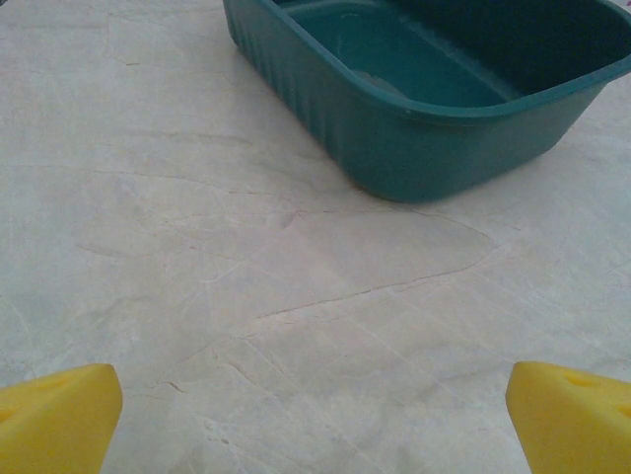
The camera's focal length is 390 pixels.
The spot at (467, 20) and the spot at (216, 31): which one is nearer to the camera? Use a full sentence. Comparing the spot at (467, 20) with the spot at (216, 31), the nearer to the camera is the spot at (467, 20).
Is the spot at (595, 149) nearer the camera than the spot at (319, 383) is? no
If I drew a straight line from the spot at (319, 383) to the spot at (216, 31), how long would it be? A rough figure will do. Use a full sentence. The direct distance between the spot at (319, 383) and the spot at (216, 31) works out to 11 in.
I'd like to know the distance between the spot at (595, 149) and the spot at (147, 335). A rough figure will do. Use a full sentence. The spot at (147, 335) lies at a distance from the spot at (595, 149) of about 10 in.
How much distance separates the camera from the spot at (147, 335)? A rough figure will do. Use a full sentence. The distance from the camera to the spot at (147, 335) is 6 in.
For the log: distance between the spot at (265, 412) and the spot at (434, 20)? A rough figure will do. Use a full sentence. The spot at (265, 412) and the spot at (434, 20) sit about 11 in from each other.
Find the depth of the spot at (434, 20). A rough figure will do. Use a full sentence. The image puts the spot at (434, 20) at a depth of 11 in.
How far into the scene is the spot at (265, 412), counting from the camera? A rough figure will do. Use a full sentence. In this image, the depth of the spot at (265, 412) is roughly 5 in.
